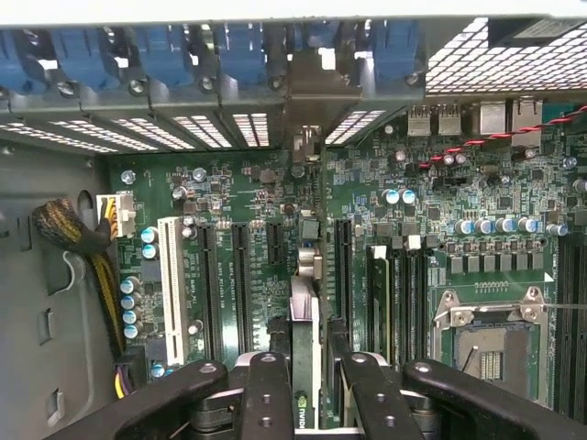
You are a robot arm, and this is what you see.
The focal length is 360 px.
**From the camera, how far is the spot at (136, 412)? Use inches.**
3.1 inches

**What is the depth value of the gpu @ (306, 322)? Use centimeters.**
13.9 centimeters

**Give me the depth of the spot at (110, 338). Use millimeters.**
215 millimeters

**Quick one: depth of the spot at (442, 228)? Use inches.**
8.8 inches

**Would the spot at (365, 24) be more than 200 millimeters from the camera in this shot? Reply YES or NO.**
NO

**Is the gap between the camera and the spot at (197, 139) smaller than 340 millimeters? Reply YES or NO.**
YES

